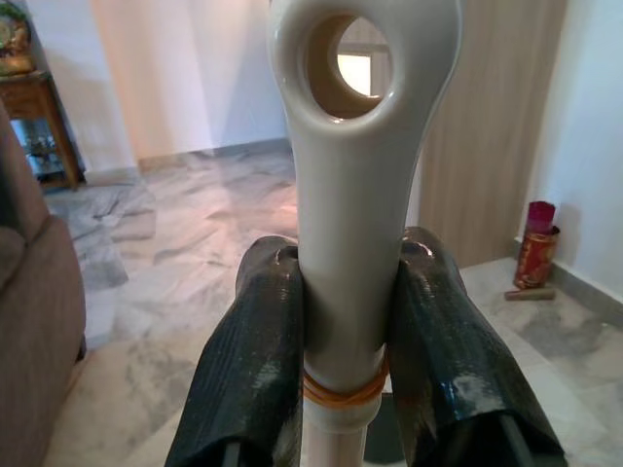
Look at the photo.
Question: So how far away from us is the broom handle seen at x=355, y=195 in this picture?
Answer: 6.6 cm

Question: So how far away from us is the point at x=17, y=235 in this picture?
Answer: 87.4 cm

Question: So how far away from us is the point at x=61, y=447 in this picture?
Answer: 94.8 cm

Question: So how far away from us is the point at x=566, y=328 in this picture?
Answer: 117.2 cm

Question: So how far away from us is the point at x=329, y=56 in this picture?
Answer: 6.7 cm

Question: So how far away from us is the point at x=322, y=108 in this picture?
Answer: 7.0 cm

